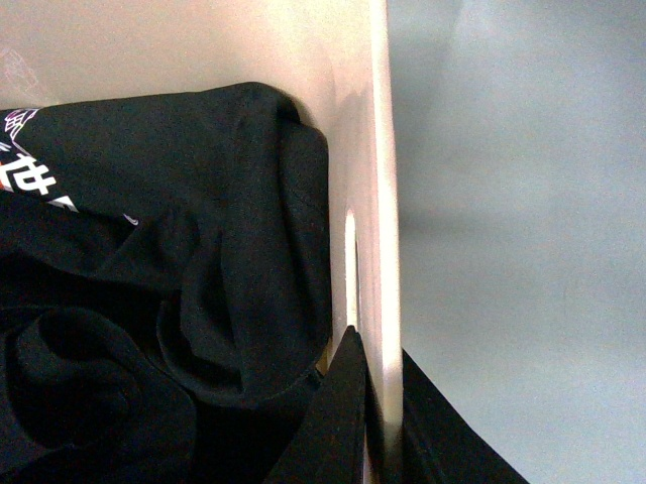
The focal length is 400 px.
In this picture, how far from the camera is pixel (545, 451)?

The distance between the lens and pixel (545, 451) is 31.0 cm.

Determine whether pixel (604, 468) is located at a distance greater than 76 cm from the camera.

no

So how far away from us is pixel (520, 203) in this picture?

Pixel (520, 203) lies at roughly 30.7 cm from the camera.

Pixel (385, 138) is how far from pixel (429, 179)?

A straight line from pixel (429, 179) to pixel (385, 138) would be 24.6 cm long.

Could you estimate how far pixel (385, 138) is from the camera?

In camera coordinates, pixel (385, 138) has a depth of 7.0 cm.

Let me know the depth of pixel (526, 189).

The distance from the camera to pixel (526, 189) is 30.7 cm.

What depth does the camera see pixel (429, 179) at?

The estimated depth of pixel (429, 179) from the camera is 30.4 cm.

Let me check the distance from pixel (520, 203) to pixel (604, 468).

From pixel (520, 203) to pixel (604, 468) it is 21.7 cm.

